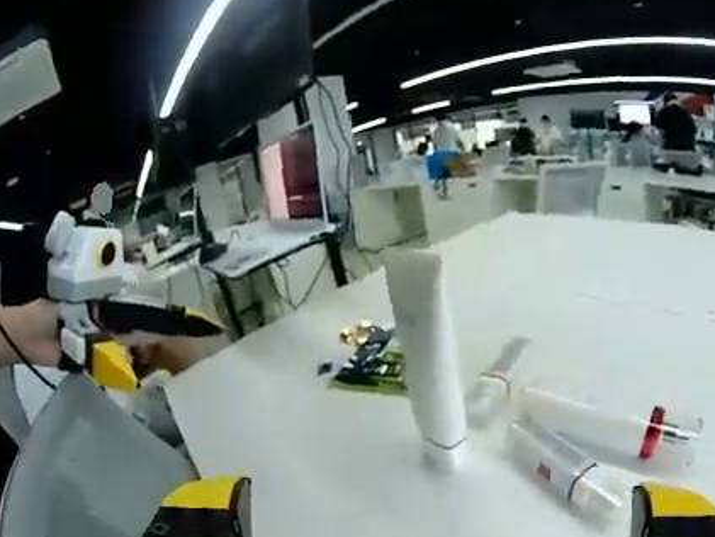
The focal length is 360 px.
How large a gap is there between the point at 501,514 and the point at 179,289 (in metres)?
1.863

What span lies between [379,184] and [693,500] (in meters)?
3.885

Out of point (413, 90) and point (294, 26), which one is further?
point (413, 90)

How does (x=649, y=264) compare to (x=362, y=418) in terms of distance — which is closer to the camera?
(x=362, y=418)

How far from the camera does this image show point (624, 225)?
825 millimetres

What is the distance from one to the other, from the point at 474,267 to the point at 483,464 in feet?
1.712

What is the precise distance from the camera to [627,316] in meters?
0.398

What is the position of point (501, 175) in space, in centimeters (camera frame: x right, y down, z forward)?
(109.2, -75.5, 257.9)

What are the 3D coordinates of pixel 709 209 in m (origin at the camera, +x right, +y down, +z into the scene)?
(3.081, -0.707, 2.035)

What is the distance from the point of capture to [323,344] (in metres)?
0.556

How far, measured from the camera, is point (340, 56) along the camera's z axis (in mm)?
4314

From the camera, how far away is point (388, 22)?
344.2 centimetres

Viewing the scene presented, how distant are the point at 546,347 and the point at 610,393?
11.9 centimetres

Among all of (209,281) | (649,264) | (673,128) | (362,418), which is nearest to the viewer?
(362,418)

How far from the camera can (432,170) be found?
10.161ft

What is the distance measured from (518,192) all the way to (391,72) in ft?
11.869

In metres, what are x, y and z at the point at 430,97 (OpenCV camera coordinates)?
(1.044, -2.795, 5.248)

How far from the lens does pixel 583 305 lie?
464mm

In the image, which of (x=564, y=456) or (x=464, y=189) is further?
(x=464, y=189)

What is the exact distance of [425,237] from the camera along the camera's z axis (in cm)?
401.3

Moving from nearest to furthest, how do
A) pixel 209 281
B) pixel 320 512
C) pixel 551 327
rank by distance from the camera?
pixel 320 512 < pixel 551 327 < pixel 209 281

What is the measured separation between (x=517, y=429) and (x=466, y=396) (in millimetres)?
97

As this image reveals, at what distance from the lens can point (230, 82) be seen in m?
0.870
